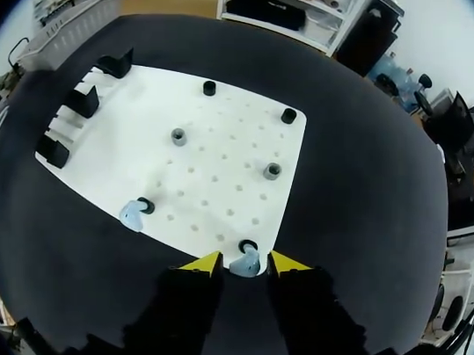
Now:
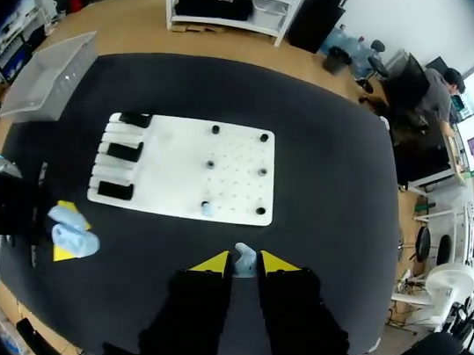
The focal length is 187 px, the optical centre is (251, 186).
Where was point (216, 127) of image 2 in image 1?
[210, 85]
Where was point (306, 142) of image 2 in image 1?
[355, 145]
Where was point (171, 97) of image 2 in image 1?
[168, 50]
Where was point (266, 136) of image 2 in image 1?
[292, 114]
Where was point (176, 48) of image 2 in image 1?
hidden
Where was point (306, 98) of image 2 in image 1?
[358, 90]
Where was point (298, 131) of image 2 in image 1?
[345, 125]
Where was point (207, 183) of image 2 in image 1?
[165, 168]
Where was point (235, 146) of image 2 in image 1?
[234, 118]
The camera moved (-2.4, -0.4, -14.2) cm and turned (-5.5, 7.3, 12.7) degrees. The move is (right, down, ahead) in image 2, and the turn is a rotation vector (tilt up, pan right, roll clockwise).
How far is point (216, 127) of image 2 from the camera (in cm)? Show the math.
Match in image 1: (210, 85)
Lens distortion: too large to triangulate
Depth by eye ~ 27.6 cm
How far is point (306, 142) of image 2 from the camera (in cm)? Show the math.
Match in image 1: (355, 145)
Lens distortion: too large to triangulate
Depth by eye ~ 33.3 cm
